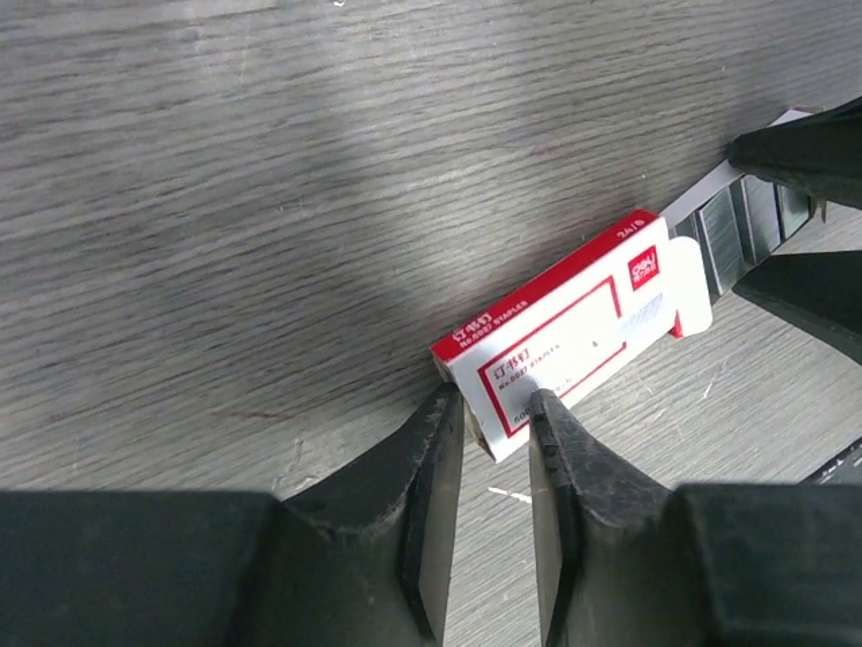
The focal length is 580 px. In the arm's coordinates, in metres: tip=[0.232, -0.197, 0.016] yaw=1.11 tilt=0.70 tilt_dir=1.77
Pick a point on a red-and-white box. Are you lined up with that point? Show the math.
Red-and-white box: pixel (552, 340)
Where the gripper would land, going straight down: (489, 396)
Error right in the image ≈ 0.017 m
Error up in the image ≈ 0.013 m
Image right, in the arm's axes = (cos(yaw), sin(yaw)) = (cos(1.11), sin(1.11)) = (0.445, 0.896)
Image up, in the arm's axes = (-sin(yaw), cos(yaw)) = (-0.896, 0.445)
Move = error right × image right + error up × image up = 0.017 × (0.445, 0.896) + 0.013 × (-0.896, 0.445) = (-0.004, 0.021) m
Target = tip + move = (0.232, -0.197) + (-0.004, 0.021) = (0.228, -0.176) m
Distance to move = √((-0.004)² + 0.021²) = 0.021 m
Lined up (within 0.02 m)? 0.021 ≥ 0.02, so no
